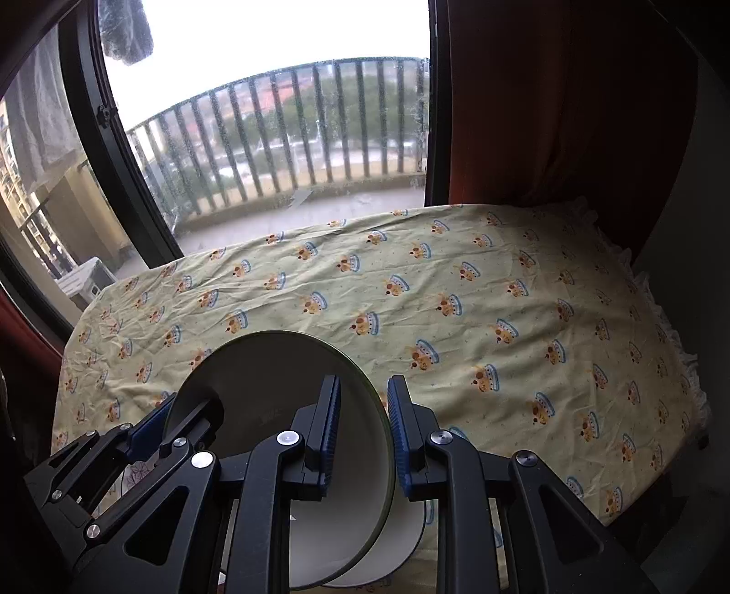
Which one is less deep in the scene, the spot at (x=477, y=162) or the spot at (x=365, y=449)?
Answer:
the spot at (x=365, y=449)
Which one is less deep in the scene, the spot at (x=193, y=199) or the spot at (x=190, y=101)?
Answer:
the spot at (x=190, y=101)
Which one is less deep in the scene, the spot at (x=540, y=161) or the spot at (x=226, y=194)?
Answer:
the spot at (x=540, y=161)
Say the depth of the spot at (x=171, y=129).
Answer:
approx. 42.4 centimeters
What is the direct line distance between the spot at (x=540, y=161) and the spot at (x=193, y=199)?
Answer:
approx. 79.0 centimeters
